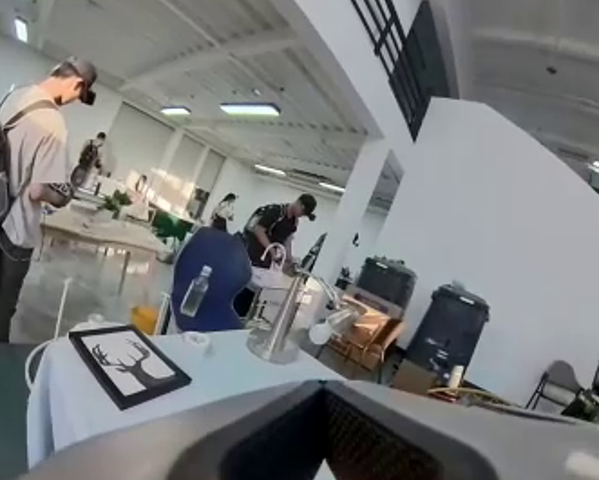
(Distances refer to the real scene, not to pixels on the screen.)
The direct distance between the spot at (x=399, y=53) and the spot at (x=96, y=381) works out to 3.7 m.
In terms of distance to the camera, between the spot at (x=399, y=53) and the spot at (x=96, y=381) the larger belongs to the spot at (x=399, y=53).
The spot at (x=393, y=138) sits 3.0 m from the camera.
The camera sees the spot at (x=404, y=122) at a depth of 3.0 m.
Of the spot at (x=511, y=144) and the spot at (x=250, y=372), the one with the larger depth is the spot at (x=511, y=144).
